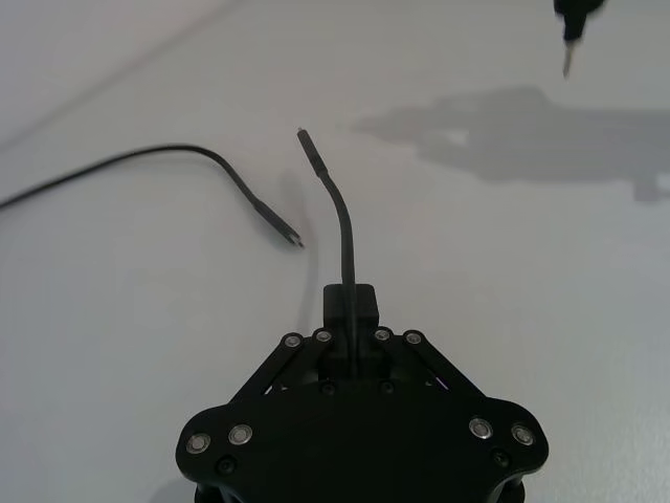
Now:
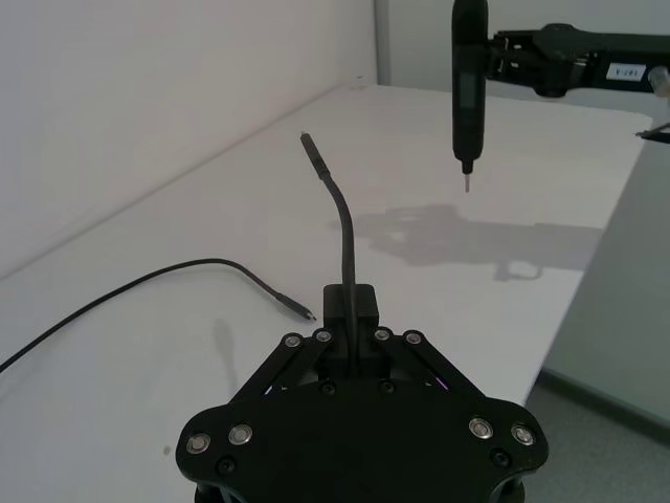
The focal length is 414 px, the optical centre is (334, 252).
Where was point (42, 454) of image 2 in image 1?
out of view
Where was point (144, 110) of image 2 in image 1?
out of view
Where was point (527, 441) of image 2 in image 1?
on the gripper
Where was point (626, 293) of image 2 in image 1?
out of view
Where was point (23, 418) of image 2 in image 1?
out of view
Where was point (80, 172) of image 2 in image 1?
out of view
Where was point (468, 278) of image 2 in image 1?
[570, 193]
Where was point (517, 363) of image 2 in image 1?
out of view
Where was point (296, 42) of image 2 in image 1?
out of view
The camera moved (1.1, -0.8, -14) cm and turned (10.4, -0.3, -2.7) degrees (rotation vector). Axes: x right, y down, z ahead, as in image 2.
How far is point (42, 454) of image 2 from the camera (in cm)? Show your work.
In image 1: out of view, so can't triangulate
Depth by eye ≈ 26.5 cm
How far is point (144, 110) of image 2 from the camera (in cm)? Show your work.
In image 1: out of view, so can't triangulate
Depth by eye ≈ 50.4 cm
